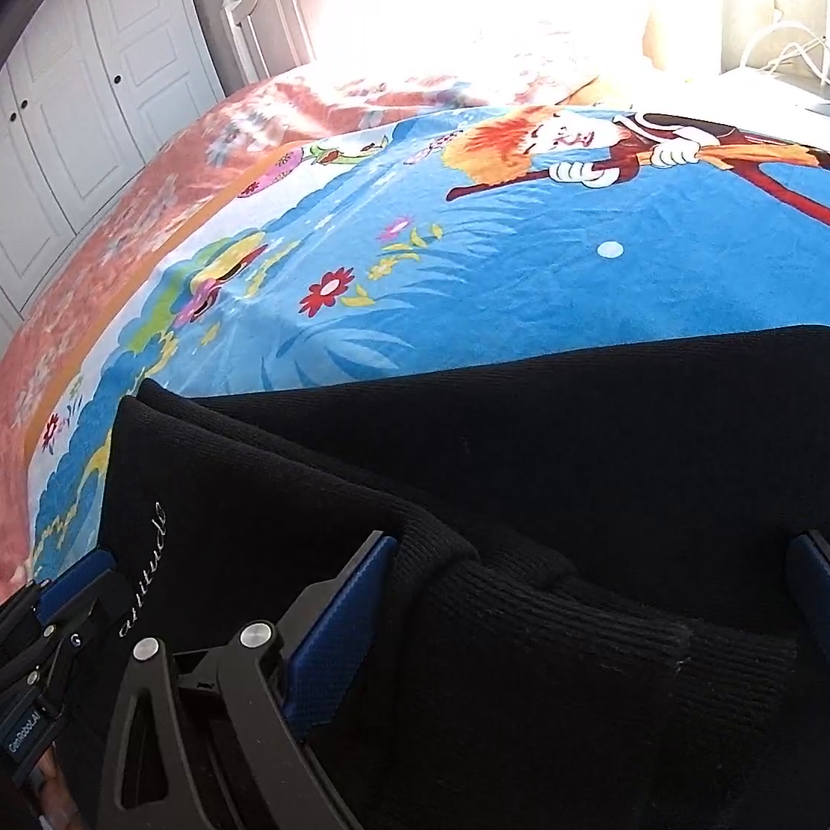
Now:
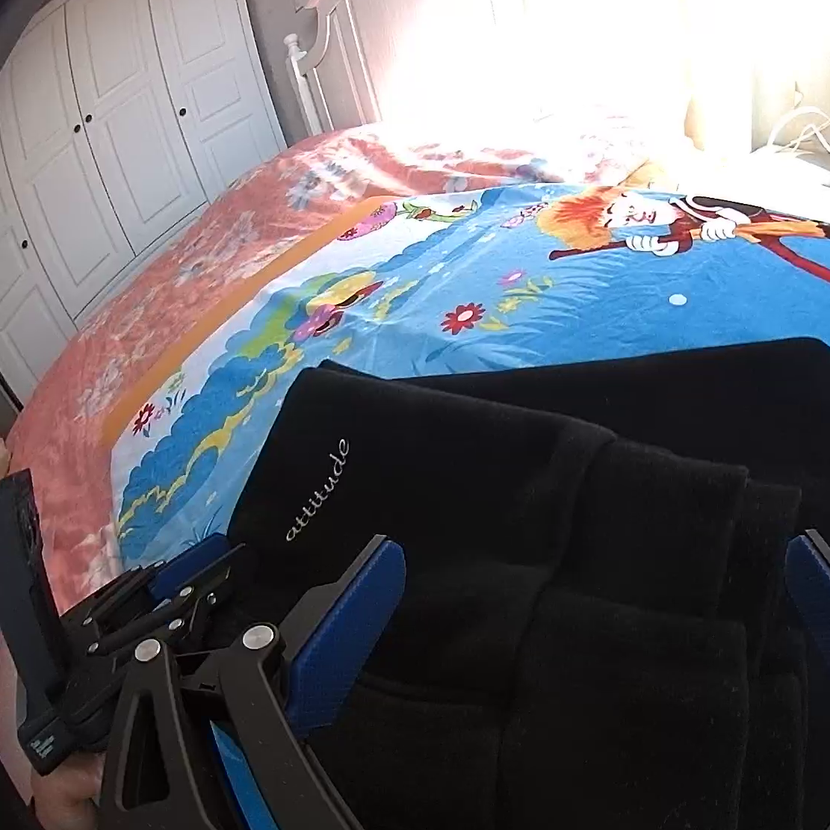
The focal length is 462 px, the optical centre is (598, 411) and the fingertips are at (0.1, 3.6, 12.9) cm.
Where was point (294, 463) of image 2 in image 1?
[128, 523]
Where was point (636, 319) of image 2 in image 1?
[546, 281]
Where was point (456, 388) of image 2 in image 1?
[273, 416]
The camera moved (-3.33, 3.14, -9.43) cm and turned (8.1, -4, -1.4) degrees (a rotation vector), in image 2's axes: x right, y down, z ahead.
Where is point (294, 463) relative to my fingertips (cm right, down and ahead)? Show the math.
In image 1: (128, 523)
Lens distortion: too large to triangulate
Depth ≈ 21.1 cm
Right of the camera ≈ -16.6 cm
Down from the camera ≈ 2.8 cm
From the fingertips = (right, down, depth) − fingertips = (-16.6, 2.8, 21.1) − (0.1, 3.6, 12.9) = (-16.7, -0.8, 8.2) cm
Would the fingertips close on that exact spot? no
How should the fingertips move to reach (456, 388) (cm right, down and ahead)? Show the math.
In image 1: (273, 416)
Lens distortion: too large to triangulate
Depth ≈ 23.9 cm
Right of the camera ≈ -7.6 cm
Down from the camera ≈ -1.2 cm
From the fingertips = (right, down, depth) − fingertips = (-7.6, -1.2, 23.9) − (0.1, 3.6, 12.9) = (-7.7, -4.8, 11.0) cm
Would the fingertips close on that exact spot? no
